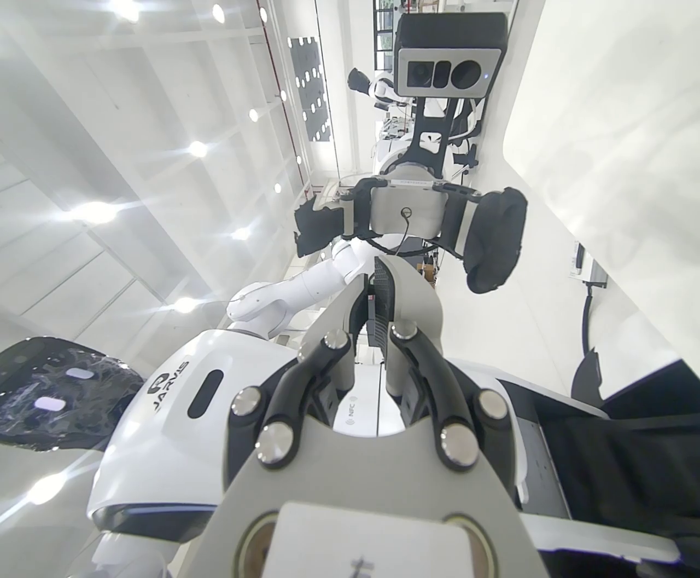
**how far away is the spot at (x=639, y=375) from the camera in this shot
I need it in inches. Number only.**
21.0

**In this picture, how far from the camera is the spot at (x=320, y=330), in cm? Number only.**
9.3

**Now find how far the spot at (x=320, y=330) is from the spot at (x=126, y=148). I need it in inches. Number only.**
212.1

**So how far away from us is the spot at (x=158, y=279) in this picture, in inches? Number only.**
167.3

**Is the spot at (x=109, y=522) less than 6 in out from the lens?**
No.

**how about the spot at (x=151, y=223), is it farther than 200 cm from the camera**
Yes.

